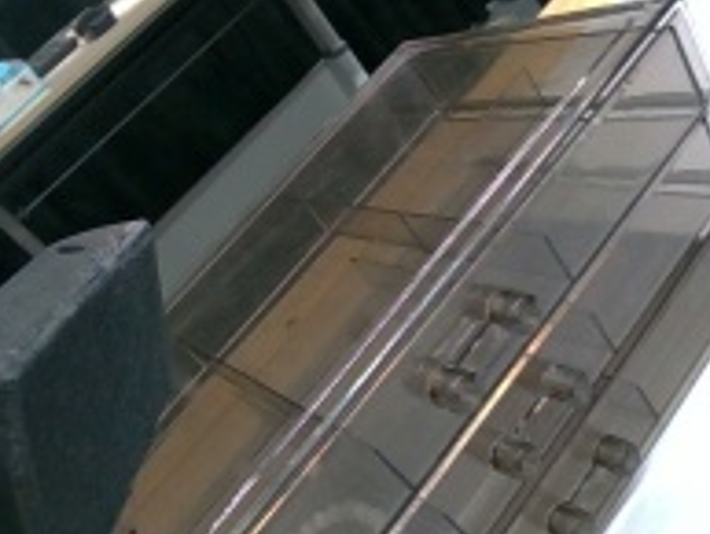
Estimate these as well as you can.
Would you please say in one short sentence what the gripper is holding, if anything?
No gripper can be seen in this view, and nothing appears to be held.

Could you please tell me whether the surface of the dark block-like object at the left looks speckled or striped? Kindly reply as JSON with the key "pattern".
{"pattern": "speckled"}

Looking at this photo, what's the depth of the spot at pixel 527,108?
281 millimetres

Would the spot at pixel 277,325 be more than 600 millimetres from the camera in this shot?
No

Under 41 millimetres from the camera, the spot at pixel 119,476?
No

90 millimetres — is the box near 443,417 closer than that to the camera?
No

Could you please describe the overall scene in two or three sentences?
A see-through, smoky-tinted plastic organiser with divided compartments fills much of the tilted view. A dark grey, block-like object stands at the left, and behind them are a dark background and part of a pale table with a few small items on it.

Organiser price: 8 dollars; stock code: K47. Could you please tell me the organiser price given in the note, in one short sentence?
The organiser price given is 8 dollars.

